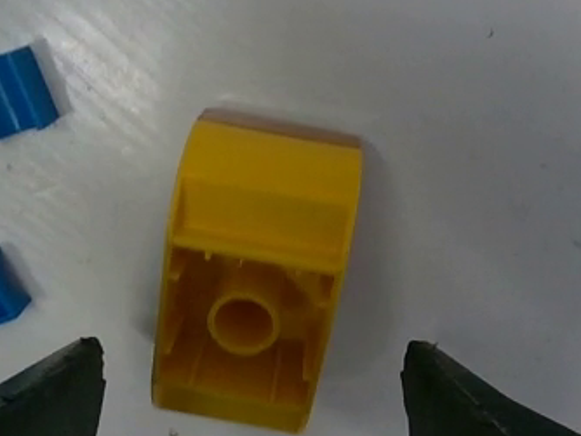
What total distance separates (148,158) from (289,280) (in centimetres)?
4.4

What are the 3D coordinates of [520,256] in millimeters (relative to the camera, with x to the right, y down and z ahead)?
(49, 8, 147)

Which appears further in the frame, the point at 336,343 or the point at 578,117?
the point at 336,343

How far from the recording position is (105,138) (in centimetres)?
14.3

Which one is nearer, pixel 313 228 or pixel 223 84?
pixel 313 228

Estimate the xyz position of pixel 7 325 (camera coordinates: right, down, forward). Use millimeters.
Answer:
(-69, 26, 163)

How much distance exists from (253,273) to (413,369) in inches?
1.70

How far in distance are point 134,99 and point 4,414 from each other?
0.225 ft

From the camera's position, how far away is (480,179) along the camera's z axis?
14.1 cm

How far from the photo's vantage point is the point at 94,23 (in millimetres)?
135

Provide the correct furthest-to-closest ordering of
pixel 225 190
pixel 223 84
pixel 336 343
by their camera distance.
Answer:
pixel 336 343, pixel 223 84, pixel 225 190

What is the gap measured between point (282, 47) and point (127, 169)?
0.04 metres

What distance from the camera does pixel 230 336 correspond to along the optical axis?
0.412ft

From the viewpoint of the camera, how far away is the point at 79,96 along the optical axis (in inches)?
5.52

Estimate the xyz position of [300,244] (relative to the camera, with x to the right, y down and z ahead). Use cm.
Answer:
(0.2, 0.5, 11.8)

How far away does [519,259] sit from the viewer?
14.8 centimetres

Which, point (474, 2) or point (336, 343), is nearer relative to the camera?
point (474, 2)

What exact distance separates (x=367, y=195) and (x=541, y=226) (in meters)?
0.04

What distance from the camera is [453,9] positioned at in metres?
0.13

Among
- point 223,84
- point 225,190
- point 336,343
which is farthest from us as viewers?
point 336,343

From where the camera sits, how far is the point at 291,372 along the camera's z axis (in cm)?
13.2

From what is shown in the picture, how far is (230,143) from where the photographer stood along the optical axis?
4.84 inches

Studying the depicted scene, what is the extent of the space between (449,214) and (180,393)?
0.07 metres
